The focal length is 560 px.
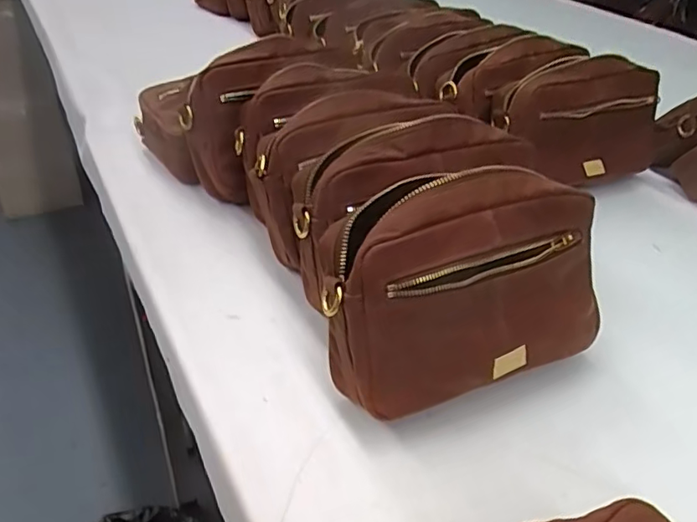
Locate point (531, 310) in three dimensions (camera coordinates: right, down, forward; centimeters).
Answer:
(11.6, 3.1, 35.4)

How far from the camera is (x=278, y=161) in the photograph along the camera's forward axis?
422 mm

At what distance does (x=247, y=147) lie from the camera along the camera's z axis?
0.483 meters

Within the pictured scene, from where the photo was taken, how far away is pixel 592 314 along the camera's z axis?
0.396m

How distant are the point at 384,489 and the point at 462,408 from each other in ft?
0.262

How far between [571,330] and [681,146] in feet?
1.384

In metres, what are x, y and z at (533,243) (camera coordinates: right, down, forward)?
(0.115, -0.011, 0.350)

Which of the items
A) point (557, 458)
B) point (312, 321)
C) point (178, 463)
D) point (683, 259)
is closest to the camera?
point (557, 458)

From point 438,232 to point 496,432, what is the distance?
0.481 ft

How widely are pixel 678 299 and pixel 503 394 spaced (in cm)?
22.1

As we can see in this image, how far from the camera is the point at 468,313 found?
332mm

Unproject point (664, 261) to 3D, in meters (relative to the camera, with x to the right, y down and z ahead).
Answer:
(0.309, 0.000, 0.548)

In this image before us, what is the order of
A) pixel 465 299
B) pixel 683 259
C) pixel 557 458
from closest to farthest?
pixel 465 299 → pixel 557 458 → pixel 683 259

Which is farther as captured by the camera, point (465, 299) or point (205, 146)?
point (205, 146)

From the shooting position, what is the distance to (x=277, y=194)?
17.23 inches

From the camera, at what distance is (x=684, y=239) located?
1.941 ft

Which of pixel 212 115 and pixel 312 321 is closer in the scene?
pixel 312 321

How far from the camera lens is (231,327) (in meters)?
0.424

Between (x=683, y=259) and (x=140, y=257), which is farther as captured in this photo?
(x=683, y=259)

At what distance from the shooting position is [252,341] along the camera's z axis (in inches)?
16.24

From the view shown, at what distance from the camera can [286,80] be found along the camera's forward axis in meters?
0.505

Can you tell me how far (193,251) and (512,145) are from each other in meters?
0.288

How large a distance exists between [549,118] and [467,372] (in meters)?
0.343
